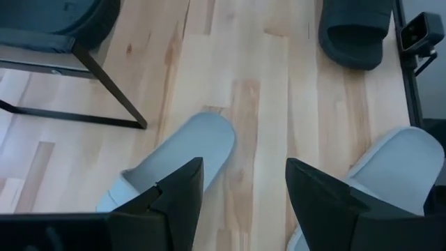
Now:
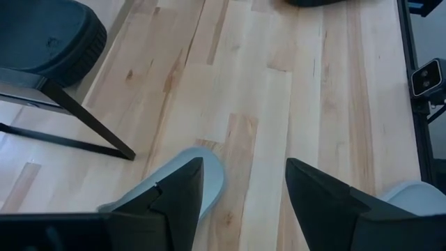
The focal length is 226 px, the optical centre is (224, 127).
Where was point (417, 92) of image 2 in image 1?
[405, 47]
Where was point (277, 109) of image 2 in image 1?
[276, 72]
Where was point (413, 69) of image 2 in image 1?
[401, 26]
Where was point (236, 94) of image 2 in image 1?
[236, 61]
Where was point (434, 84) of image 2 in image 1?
[421, 37]
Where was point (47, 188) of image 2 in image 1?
[64, 163]
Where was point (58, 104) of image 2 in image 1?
[83, 68]
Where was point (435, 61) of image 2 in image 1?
[422, 14]
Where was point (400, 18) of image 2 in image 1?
out of view
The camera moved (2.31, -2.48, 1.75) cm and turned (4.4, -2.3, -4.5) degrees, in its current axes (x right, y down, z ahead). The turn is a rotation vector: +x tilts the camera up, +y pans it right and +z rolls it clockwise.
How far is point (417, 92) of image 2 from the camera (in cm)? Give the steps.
Match in image 1: (405, 47)
Lens distortion: small
With the camera's turn undone = (405, 47) rotated by (-4.4, 2.3, 4.5) degrees = (421, 78)
Parallax in y = 78 - 92 = -14 px
Pixels from centre = 78 - 127 = -49 px
Depth = (focal length * move down - pixels from centre * move ahead) / parallax = (226 * (-2.48) - (-49) * 1.75) / (-14) = (-560.48 - (-85.75)) / (-14) = -474.73 / (-14) = 33.9 cm
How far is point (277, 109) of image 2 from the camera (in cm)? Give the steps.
Match in image 1: (276, 72)
Lens distortion: small
With the camera's turn undone = (276, 72) rotated by (-4.4, 2.3, 4.5) degrees = (288, 94)
Parallax in y = 94 - 109 = -15 px
Pixels from centre = 94 - 127 = -33 px
Depth = (focal length * move down - pixels from centre * move ahead) / parallax = (226 * (-2.48) - (-33) * 1.75) / (-15) = (-560.48 - (-57.75)) / (-15) = -502.73 / (-15) = 33.5 cm
